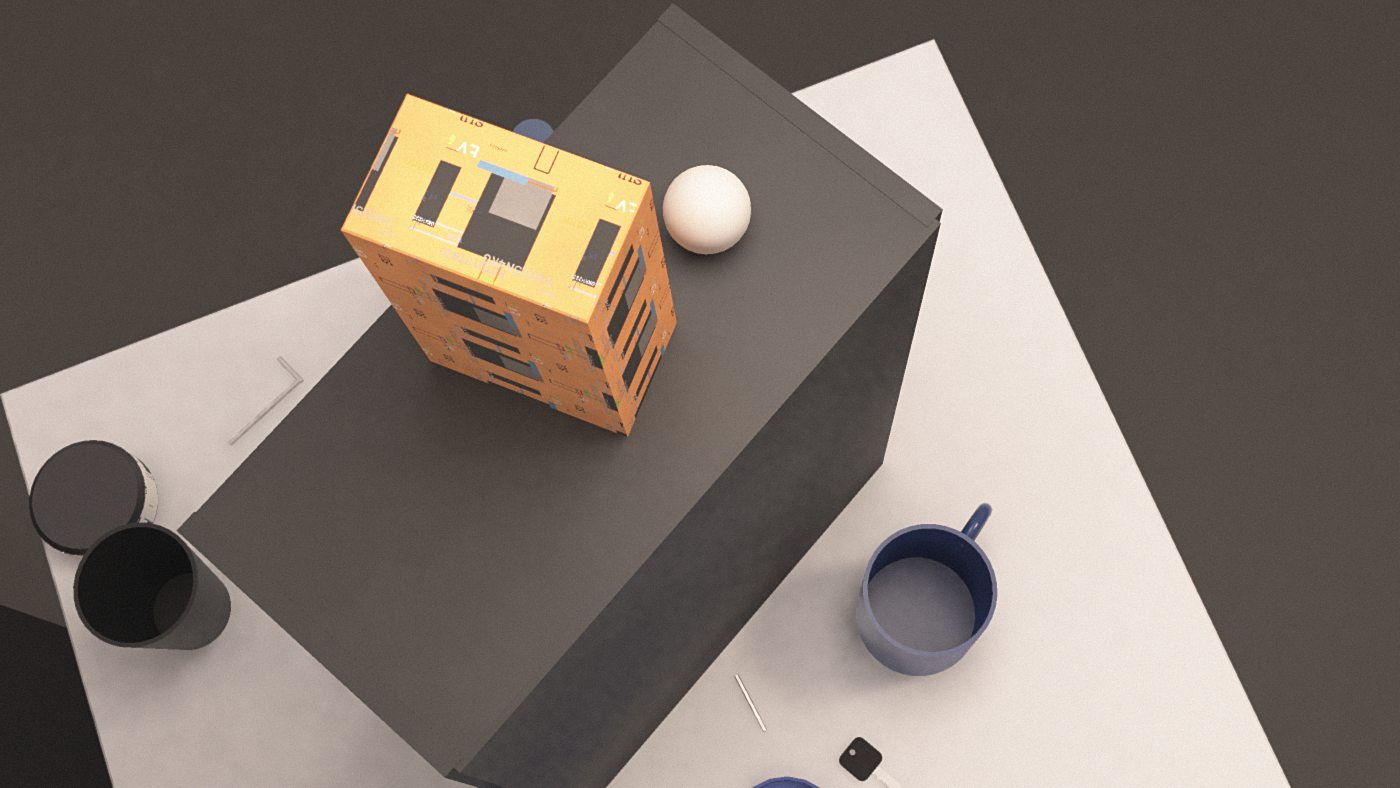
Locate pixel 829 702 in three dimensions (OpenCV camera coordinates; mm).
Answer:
(91, 217, 1217)

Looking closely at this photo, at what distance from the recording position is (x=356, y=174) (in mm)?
2233

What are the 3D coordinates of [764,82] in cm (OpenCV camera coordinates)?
(3.0, -14.7, 81.8)

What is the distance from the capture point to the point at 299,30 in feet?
7.519

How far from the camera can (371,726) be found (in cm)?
122.7

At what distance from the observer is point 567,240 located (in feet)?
2.044

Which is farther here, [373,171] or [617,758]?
[617,758]

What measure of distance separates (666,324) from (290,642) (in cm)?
59.4

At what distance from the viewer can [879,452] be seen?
1.197 metres

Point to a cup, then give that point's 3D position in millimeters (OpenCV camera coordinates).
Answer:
(149, 591), at (-395, 142, 1243)

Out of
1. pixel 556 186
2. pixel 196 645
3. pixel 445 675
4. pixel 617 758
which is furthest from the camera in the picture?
pixel 196 645

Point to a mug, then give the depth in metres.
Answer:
(927, 596), 1.229 metres

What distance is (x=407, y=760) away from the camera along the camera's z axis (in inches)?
48.00

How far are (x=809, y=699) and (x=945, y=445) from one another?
209 mm

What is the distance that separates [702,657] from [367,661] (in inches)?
17.09

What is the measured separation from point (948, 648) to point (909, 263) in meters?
0.489

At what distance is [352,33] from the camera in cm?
228.7

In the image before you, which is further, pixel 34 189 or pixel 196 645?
pixel 34 189

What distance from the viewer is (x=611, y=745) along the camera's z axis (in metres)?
1.081
